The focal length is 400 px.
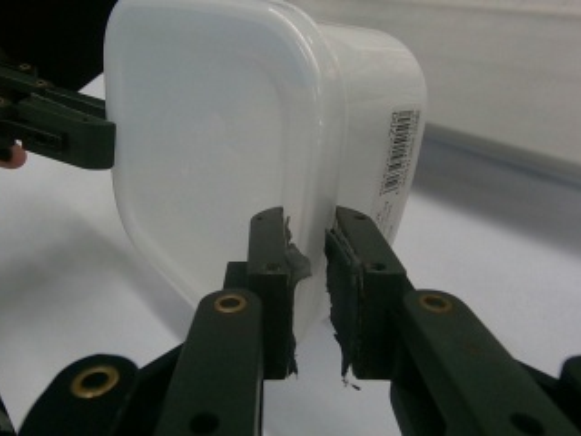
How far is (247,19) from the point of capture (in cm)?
10.8

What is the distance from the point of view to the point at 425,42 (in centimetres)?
30.3

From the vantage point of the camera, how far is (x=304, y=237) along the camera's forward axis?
0.112 meters

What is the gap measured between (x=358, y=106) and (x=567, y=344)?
147 mm

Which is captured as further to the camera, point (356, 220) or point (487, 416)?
point (356, 220)

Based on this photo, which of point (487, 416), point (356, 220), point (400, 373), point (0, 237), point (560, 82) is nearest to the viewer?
point (487, 416)

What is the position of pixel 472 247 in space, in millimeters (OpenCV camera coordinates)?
(96, 16, 213)

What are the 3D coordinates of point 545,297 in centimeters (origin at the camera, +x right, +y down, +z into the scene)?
(11.9, 3.7, 18.9)

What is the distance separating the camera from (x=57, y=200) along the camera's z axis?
0.339 meters

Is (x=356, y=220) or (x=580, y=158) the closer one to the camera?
(x=356, y=220)

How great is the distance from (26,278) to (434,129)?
1.030 ft

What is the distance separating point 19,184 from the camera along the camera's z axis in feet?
1.218

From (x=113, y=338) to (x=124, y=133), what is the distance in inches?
5.18

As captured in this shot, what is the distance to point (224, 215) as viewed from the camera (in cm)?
16.3

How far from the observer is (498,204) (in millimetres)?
223

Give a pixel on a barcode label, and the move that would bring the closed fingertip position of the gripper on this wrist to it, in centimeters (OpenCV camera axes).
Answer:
(398, 149), offset (3.4, -3.1, 2.9)

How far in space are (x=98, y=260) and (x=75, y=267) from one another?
0.020m

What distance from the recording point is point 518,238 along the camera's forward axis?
8.22 inches
